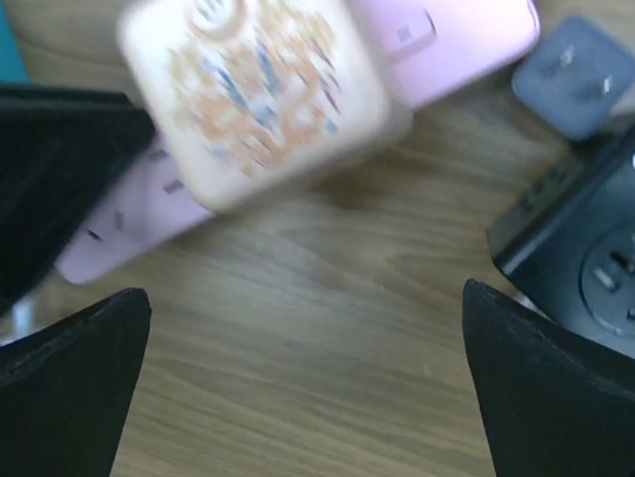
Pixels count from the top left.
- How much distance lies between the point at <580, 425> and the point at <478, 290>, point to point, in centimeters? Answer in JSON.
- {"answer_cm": 6}
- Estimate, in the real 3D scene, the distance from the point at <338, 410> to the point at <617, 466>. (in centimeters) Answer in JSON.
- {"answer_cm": 17}
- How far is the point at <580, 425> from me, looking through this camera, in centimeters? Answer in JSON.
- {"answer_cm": 8}
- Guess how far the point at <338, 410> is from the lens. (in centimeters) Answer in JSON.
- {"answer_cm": 23}
